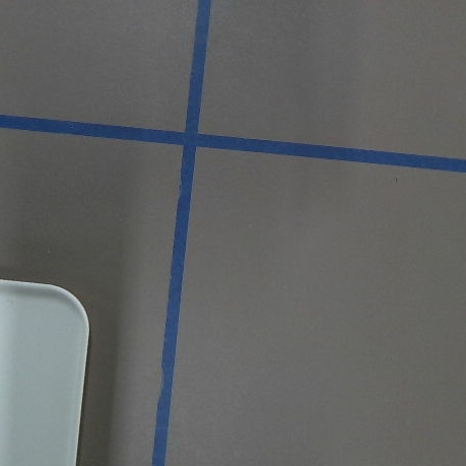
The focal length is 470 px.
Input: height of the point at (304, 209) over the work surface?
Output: 0.0 centimeters.
